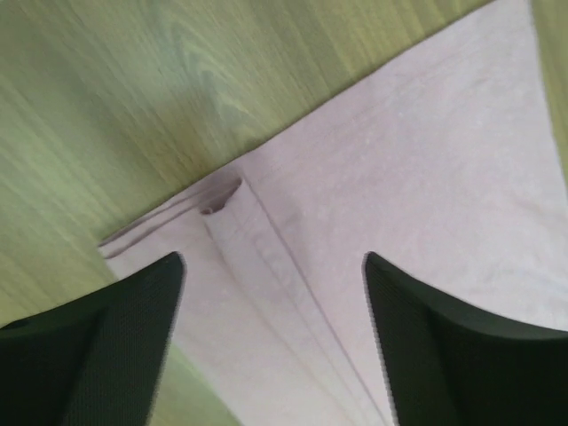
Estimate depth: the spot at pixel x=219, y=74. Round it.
20 cm
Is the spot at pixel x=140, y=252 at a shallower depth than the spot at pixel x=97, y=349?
no
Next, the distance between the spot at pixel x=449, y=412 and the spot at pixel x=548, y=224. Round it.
32 cm
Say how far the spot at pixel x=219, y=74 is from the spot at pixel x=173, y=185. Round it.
7 cm
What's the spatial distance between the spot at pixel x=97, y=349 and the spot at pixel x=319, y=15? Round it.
21 cm
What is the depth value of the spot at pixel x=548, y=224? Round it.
32 cm
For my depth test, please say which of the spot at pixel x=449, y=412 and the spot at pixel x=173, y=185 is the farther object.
the spot at pixel x=173, y=185
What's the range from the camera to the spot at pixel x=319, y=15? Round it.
21 cm
